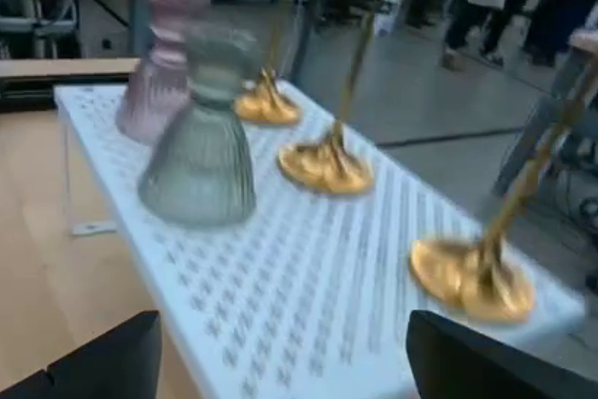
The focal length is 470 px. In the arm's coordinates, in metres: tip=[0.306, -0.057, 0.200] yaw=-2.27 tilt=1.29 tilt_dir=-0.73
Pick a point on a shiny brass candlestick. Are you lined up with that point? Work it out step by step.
Shiny brass candlestick: pixel (265, 107)
Going straight down, the gripper lands: below the image
Gap right in the image ≈ 0.018 m
Gap up in the image ≈ 0.291 m
Image right, in the arm's axes = (cos(yaw), sin(yaw)) = (cos(-2.27), sin(-2.27)) = (-0.644, -0.765)
Image up, in the arm's axes = (-sin(yaw), cos(yaw)) = (0.765, -0.644)
Move = gap right · image right + gap up · image up = 0.018 · (-0.644, -0.765) + 0.291 · (0.765, -0.644) = (0.211, -0.201) m
Target = tip + move = (0.306, -0.057) + (0.211, -0.201) = (0.517, -0.258) m
Distance to move = √(0.211² + (-0.201)²) = 0.291 m
Lined up (within 0.02 m)? 0.291 ≥ 0.02, so no
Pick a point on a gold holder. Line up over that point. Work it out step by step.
Gold holder: pixel (459, 268)
Going straight down, the gripper lands: below the image
Gap right in the image ≈ 0.113 m
Gap up in the image ≈ 0.112 m
Image right, in the arm's axes = (cos(yaw), sin(yaw)) = (cos(-2.27), sin(-2.27)) = (-0.644, -0.765)
Image up, in the arm's axes = (-sin(yaw), cos(yaw)) = (0.765, -0.644)
Move = gap right · image right + gap up · image up = 0.113 · (-0.644, -0.765) + 0.112 · (0.765, -0.644) = (0.013, -0.159) m
Target = tip + move = (0.306, -0.057) + (0.013, -0.159) = (0.319, -0.216) m
Distance to move = √(0.013² + (-0.159)²) = 0.160 m
Lined up already (within 0.02 m)? 0.160 ≥ 0.02, so no
